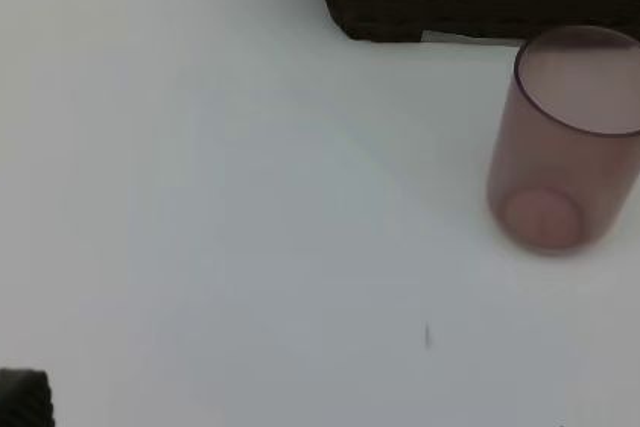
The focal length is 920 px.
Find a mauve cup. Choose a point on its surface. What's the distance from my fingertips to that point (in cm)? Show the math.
Where the fingertips would meet: at (355, 393), depth ≈ 12.4 cm
Mauve cup: at (590, 102), depth ≈ 42.4 cm
Ahead = object depth − fingertip depth = 42.4 − 12.4 = 30.0 cm
Right of the fingertips ≈ 11.6 cm
Down from the fingertips ≈ -6.0 cm
Distance = √(ahead² + right² + down²) = √(30.0² + 11.6² + (-6.0)²) = 32.7 cm
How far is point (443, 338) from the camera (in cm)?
41.4
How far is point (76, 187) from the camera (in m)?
0.459
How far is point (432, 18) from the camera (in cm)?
52.2
